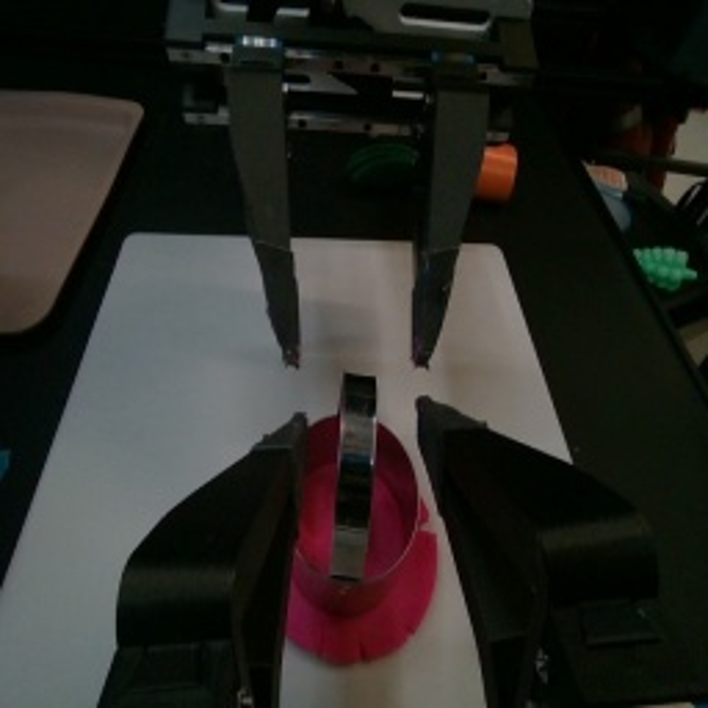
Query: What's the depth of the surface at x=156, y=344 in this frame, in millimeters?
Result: It's about 254 mm away.
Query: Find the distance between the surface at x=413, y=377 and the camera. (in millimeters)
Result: I'd estimate 258 mm.
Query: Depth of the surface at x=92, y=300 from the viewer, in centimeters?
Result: The depth is 26.8 cm.
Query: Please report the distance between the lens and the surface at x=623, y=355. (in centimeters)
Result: Maybe 28.1 cm.
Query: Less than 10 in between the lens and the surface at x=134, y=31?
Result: no
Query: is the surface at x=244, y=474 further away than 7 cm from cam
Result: yes
